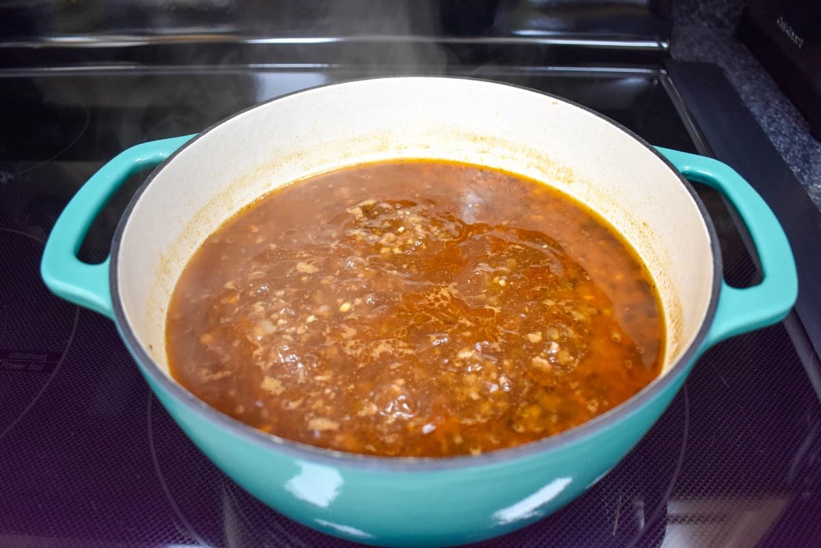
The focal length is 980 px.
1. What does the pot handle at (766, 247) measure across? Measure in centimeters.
around 3.7 cm
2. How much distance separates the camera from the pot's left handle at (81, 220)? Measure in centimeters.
around 49.7 cm
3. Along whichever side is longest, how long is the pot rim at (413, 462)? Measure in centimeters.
around 23.6 cm
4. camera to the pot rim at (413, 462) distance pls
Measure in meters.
around 0.386 m
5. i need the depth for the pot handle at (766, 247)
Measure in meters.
around 0.478 m
